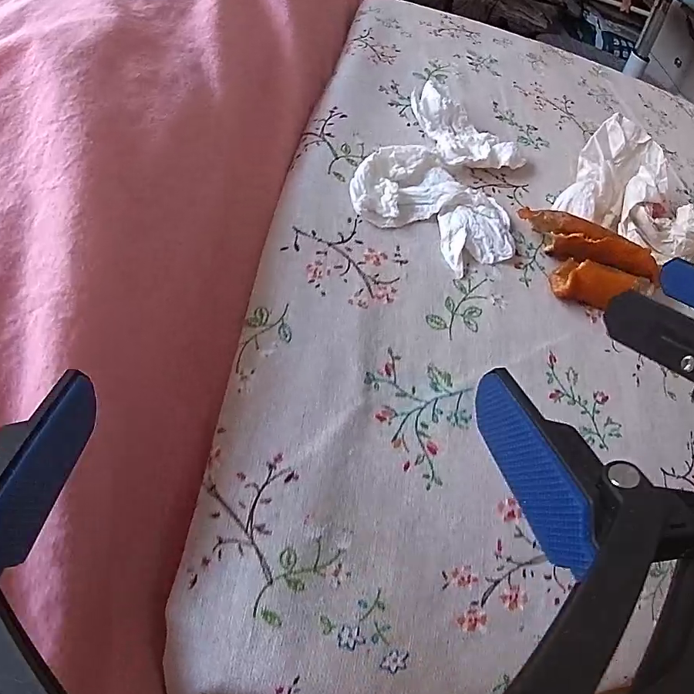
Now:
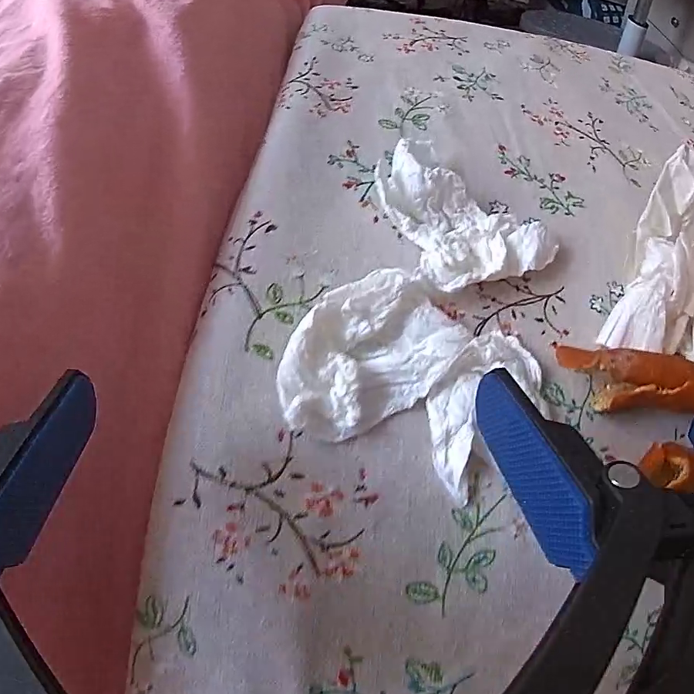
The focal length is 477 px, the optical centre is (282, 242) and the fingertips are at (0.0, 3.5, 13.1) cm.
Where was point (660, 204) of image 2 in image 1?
[597, 146]
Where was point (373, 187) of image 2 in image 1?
[407, 107]
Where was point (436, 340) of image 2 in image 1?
[444, 185]
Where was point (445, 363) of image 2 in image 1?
[450, 195]
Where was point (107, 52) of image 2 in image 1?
out of view
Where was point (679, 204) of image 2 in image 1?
[612, 150]
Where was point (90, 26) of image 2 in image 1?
out of view
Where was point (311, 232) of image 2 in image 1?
[368, 123]
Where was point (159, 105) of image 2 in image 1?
[272, 36]
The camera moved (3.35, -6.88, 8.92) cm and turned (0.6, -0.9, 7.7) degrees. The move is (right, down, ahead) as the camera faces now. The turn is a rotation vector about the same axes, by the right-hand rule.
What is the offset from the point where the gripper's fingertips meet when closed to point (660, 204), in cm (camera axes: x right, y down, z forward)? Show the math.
In image 1: (597, 146)
Lens distortion: too large to triangulate
Depth by eye ≈ 15.7 cm
Right of the camera ≈ 16.3 cm
Down from the camera ≈ -1.6 cm
Offset = (right, down, depth) − fingertips = (16.3, -1.6, 15.7) − (0.0, 3.5, 13.1) = (16.3, -5.1, 2.6) cm
Is that point where the fingertips would close? no
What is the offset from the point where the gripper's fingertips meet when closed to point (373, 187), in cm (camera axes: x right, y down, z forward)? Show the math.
In image 1: (407, 107)
Lens distortion: too large to triangulate
Depth by eye ≈ 19.3 cm
Right of the camera = (x − centre x) × depth / focal length = (373 − 282) × 19.3 / 477 = 3.7 cm
Down from the camera = (y − centre y) × depth / focal length = (187 − 242) × 19.3 / 477 = -2.2 cm
Offset = (right, down, depth) − fingertips = (3.7, -2.2, 19.3) − (0.0, 3.5, 13.1) = (3.7, -5.7, 6.2) cm
Is that point where the fingertips would close? no
